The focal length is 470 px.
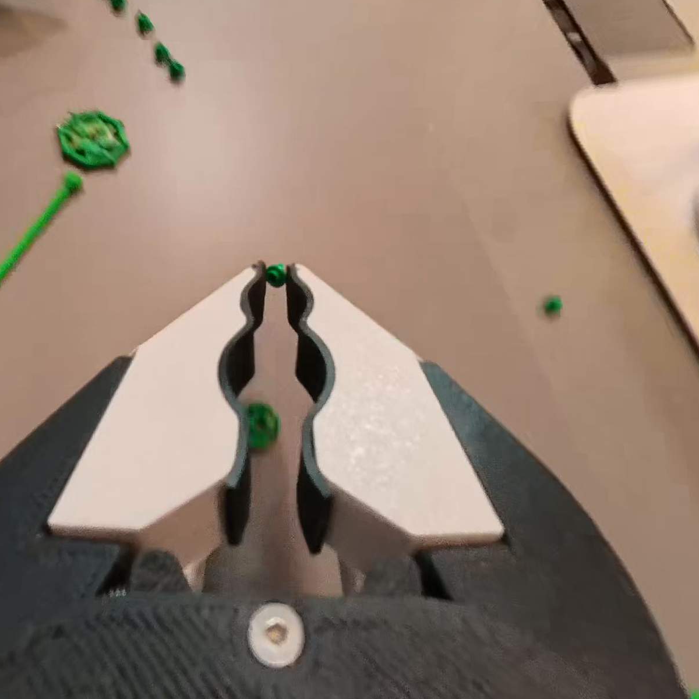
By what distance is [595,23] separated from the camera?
0.328 meters

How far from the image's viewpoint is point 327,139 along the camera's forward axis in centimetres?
22.5

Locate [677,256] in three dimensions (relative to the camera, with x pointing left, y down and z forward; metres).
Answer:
(-0.172, -0.053, 0.281)

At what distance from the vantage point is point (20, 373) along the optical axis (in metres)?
0.151

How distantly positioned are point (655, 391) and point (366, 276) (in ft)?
0.499

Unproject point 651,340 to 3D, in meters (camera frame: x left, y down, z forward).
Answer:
(-0.146, -0.007, 0.263)

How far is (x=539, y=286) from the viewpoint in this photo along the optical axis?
0.247 metres

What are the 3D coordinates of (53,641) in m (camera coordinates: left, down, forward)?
(0.031, 0.030, 0.048)

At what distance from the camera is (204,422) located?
0.079 meters

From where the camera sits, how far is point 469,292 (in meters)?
0.231

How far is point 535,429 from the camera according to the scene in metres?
0.224

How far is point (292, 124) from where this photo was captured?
0.220m

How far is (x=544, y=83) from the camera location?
293mm

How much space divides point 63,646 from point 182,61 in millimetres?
240
